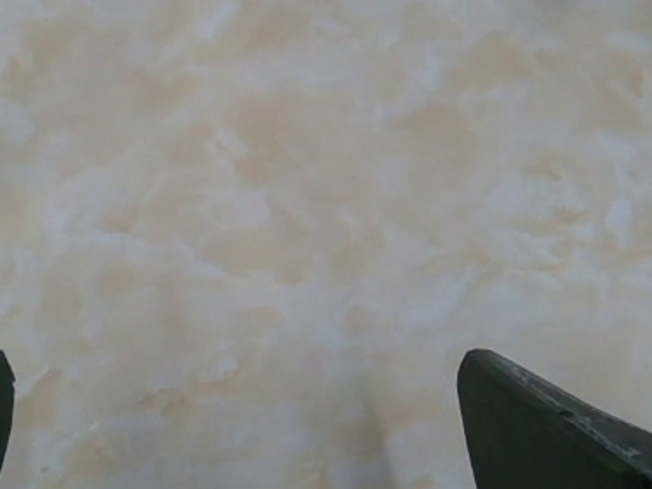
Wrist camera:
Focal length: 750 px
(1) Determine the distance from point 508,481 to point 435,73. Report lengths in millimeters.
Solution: approximately 184 millimeters
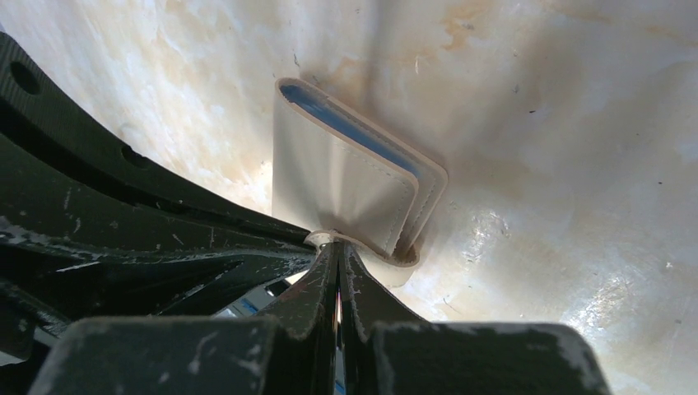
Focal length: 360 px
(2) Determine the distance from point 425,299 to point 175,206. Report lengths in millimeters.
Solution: approximately 120 millimeters
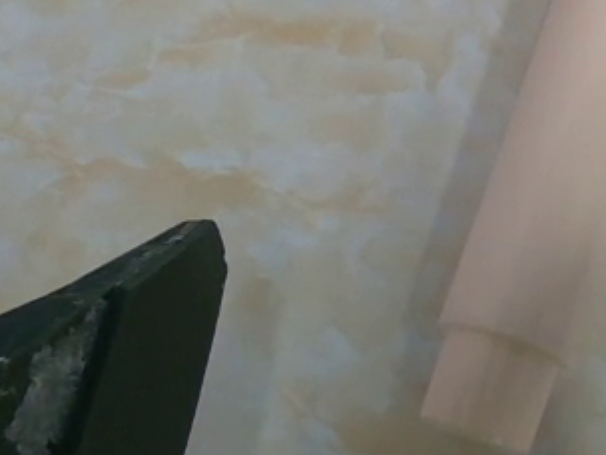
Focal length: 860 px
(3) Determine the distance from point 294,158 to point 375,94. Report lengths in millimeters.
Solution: approximately 29 millimeters
